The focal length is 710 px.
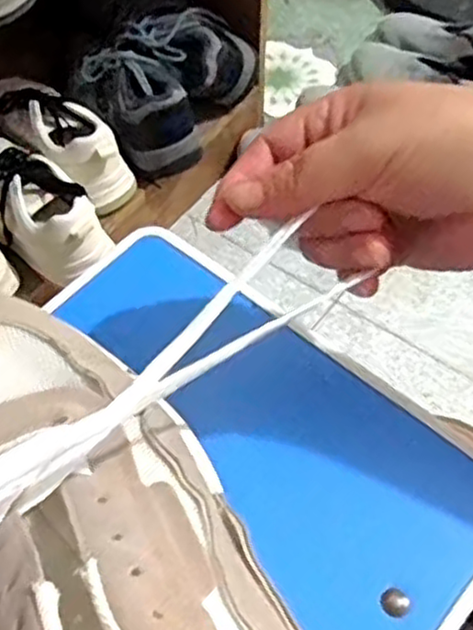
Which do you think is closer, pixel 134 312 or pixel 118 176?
pixel 134 312

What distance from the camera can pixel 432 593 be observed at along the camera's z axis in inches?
11.50

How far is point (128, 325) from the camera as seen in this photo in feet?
1.233

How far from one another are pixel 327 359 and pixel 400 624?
12.1cm

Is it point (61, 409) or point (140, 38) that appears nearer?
point (61, 409)

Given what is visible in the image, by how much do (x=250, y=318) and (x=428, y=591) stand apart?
0.148 m

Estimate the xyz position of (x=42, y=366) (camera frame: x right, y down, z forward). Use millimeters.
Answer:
(-79, 21, 285)

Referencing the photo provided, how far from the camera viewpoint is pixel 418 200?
24.8 centimetres

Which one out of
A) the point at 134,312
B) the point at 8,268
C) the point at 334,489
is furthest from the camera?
the point at 8,268

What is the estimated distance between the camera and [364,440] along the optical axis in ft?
1.078

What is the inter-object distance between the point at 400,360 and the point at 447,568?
22.13 inches

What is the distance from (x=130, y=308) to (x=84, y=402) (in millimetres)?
111

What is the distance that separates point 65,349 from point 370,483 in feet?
0.477

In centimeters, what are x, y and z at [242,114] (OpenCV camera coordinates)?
(0.7, -28.3, 100.2)

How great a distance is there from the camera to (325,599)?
288mm

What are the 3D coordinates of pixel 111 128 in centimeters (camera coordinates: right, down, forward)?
(-14.7, -21.9, 82.7)

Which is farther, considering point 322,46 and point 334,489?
point 322,46

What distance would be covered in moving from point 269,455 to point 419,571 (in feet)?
0.253

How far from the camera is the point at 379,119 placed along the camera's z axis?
24.9cm

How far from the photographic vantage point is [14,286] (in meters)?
0.747

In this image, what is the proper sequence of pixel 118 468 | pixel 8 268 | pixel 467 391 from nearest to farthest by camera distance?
pixel 118 468, pixel 8 268, pixel 467 391

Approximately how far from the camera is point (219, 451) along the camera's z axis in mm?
317

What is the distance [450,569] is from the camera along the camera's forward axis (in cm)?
29.7
